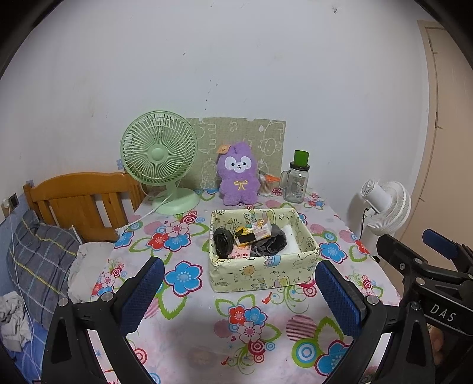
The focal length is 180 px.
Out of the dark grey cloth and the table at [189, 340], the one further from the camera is the dark grey cloth.
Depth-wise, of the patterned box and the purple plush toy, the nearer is the patterned box.
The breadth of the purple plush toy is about 5.3 inches.
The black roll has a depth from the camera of 12.7 inches.
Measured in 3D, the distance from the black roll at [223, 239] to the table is 7.6 inches.
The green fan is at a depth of 16.5 inches.
